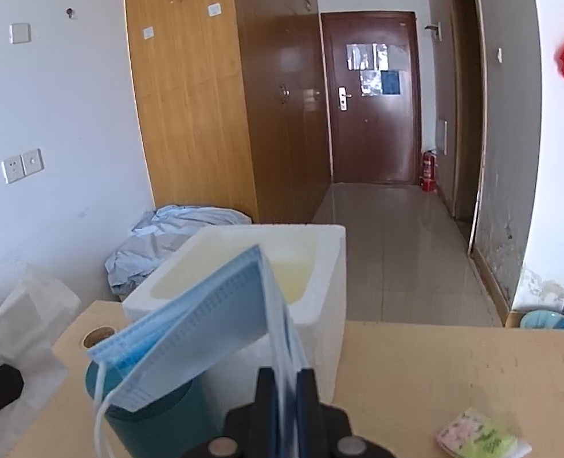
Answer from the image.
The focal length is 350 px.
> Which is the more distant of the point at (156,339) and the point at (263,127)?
point at (263,127)
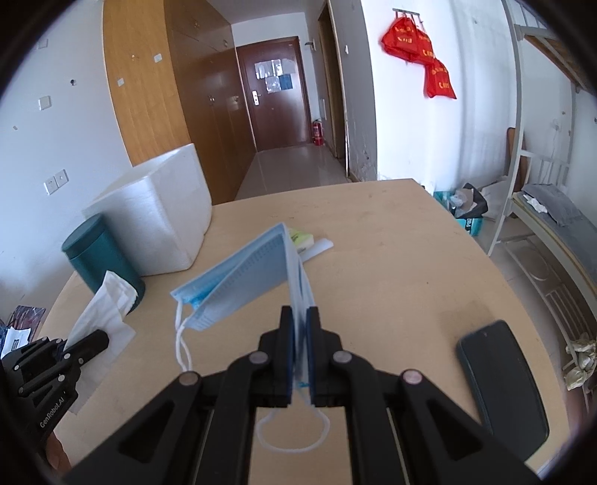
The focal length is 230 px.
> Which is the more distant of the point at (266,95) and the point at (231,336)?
point at (266,95)
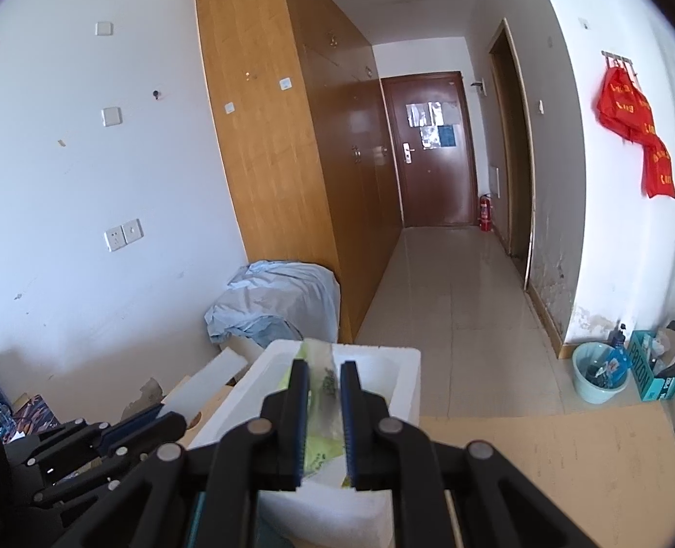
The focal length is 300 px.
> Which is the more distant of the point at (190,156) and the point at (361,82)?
point at (361,82)
